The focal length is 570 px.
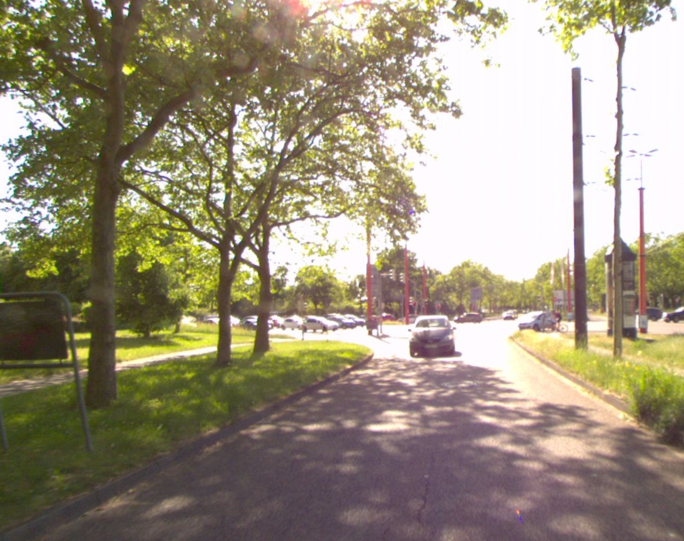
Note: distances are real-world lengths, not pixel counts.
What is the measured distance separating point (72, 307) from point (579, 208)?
43.4 meters

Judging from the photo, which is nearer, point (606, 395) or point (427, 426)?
point (427, 426)

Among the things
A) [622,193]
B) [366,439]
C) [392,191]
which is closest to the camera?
[366,439]

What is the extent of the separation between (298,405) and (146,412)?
272cm

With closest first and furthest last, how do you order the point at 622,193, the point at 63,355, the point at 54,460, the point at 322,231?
the point at 63,355, the point at 54,460, the point at 622,193, the point at 322,231

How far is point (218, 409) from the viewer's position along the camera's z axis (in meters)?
9.59

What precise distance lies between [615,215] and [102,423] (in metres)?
10.1

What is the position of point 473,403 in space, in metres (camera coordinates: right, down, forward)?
(2.55, 2.49, 10.29)

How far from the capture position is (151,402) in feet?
37.3

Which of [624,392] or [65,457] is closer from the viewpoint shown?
[65,457]

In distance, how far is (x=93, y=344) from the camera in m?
10.1

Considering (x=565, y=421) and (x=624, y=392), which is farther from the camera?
(x=624, y=392)

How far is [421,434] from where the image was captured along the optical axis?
308 inches

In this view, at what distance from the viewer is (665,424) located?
248 inches

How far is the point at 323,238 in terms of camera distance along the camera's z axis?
99.3 feet

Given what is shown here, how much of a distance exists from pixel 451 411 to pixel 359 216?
20113 mm

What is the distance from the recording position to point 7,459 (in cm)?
686

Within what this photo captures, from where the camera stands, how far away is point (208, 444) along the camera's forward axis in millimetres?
7520

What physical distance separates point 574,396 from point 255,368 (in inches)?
423

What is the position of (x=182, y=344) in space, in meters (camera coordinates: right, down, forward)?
(-8.42, 4.26, 33.89)

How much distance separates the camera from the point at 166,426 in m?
8.43

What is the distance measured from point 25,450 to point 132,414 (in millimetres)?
2207

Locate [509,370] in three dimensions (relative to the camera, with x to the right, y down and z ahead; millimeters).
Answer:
(4935, 2878, 15676)
